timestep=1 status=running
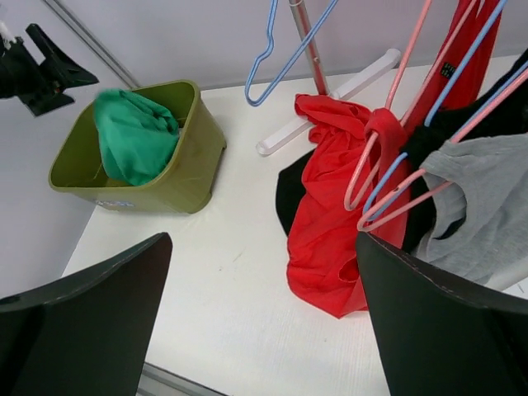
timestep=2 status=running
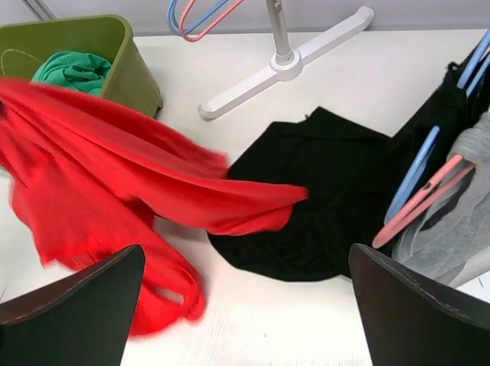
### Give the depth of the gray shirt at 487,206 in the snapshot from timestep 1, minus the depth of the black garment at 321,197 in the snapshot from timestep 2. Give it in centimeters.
-23.0

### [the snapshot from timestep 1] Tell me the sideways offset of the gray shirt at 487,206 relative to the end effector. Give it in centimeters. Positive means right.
22.6

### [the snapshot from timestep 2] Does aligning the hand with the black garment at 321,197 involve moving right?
yes

